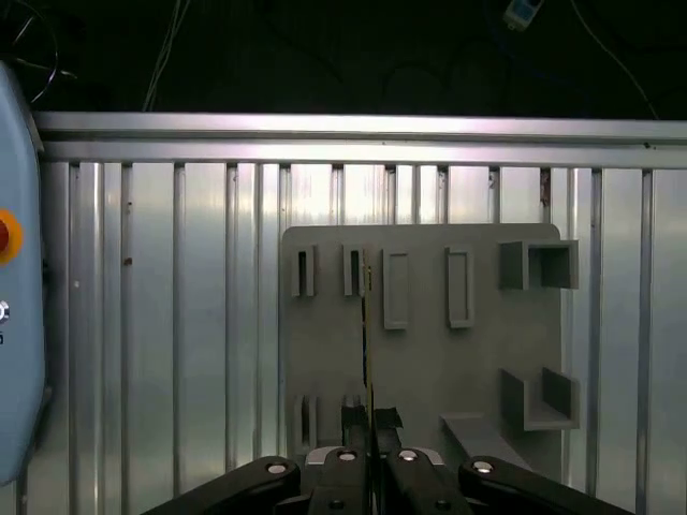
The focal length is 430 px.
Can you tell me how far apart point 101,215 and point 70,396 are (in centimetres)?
14.1

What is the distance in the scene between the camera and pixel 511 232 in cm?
31.7

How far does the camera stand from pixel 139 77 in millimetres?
1146

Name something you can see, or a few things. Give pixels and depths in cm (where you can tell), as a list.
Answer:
- ribbed metal table (161, 322): 32.2 cm
- ram (365, 342)
- grey fixture plate (428, 354): 31.6 cm

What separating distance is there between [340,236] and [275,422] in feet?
0.492

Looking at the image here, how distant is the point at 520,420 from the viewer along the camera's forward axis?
286 mm

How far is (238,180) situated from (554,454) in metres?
0.317

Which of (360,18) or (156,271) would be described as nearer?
(156,271)

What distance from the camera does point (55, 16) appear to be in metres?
1.136

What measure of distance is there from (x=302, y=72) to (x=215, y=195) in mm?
958

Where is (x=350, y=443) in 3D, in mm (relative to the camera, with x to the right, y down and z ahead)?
(2, 56, 132)

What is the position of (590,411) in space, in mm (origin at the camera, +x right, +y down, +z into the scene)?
(192, 115, 326)

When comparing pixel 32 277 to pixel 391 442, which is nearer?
pixel 391 442

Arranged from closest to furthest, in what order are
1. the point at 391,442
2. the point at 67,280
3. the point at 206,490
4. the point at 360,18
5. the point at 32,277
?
the point at 206,490
the point at 391,442
the point at 32,277
the point at 67,280
the point at 360,18

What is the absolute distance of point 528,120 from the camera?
323mm

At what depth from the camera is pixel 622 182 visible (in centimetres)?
32.6

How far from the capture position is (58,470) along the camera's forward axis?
321 mm

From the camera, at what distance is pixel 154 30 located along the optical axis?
1.151 metres
